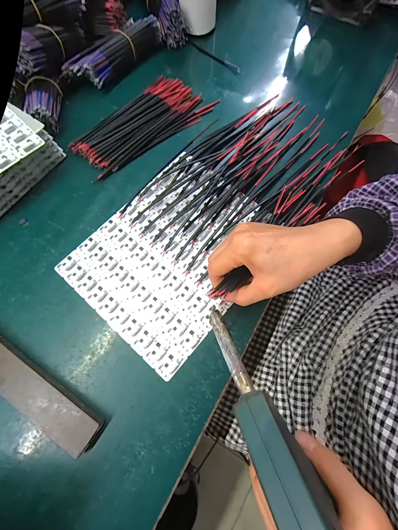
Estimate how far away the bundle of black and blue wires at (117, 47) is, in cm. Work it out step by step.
Opposite edges: (65, 78), (157, 19)
Actual span ≈ 17.9 cm
Apparent span = √((157 − 65)² + (78 − 19)²) = 109 px
Focal length ≈ 230 px
Distance from the camera = focal length × actual span ÷ apparent span = 230 × 17.9 ÷ 109 = 37.8 cm
